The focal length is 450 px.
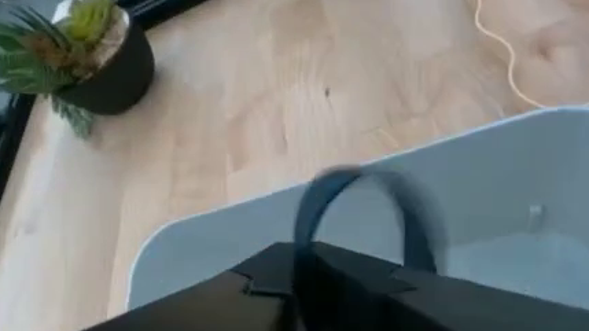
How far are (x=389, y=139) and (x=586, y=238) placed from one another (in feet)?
0.377

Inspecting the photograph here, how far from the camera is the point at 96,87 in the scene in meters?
0.367

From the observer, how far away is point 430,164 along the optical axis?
6.89 inches

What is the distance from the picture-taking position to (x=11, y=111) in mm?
463

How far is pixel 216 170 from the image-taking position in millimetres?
320

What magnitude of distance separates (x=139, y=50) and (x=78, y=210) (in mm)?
149

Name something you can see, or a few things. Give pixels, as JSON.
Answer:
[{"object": "dark rubber band", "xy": [359, 205]}]

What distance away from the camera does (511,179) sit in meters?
0.185

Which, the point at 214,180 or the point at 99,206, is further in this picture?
the point at 99,206

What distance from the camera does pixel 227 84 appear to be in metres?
0.370

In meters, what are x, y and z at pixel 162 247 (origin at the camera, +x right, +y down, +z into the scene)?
(-0.060, 0.037, 0.195)

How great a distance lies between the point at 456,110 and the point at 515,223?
8.6 centimetres

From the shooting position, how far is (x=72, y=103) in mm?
381

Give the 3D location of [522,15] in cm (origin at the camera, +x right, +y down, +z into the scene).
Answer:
(14.0, -9.2, 29.1)

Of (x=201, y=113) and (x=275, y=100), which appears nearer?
(x=275, y=100)

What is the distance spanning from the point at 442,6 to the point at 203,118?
19.4 centimetres

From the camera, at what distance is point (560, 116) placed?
15.7 cm

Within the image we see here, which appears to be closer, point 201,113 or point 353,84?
point 353,84
